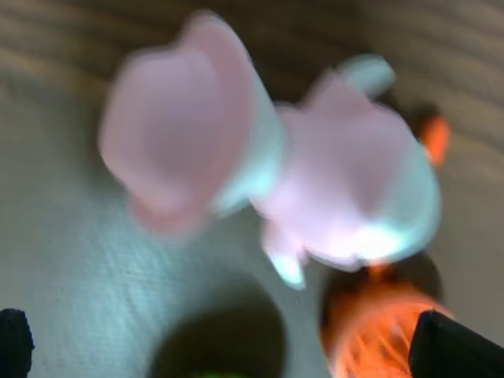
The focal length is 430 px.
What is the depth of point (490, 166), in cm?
17.1
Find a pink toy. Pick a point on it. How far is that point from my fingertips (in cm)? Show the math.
Where the fingertips would meet: at (207, 333), depth: about 9.5 cm
Pink toy: at (205, 150), depth: about 10.9 cm
Ahead = object depth - fingertip depth = 10.9 - 9.5 = 1.4 cm
Right of the fingertips: about -0.1 cm
Down from the fingertips: about -4.2 cm
Straight-line distance = sqrt(ahead^2 + right^2 + down^2) = sqrt(1.4^2 + (-0.1)^2 + (-4.2)^2) = 4.4 cm
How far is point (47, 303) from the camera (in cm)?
17.4
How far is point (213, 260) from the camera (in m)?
0.174
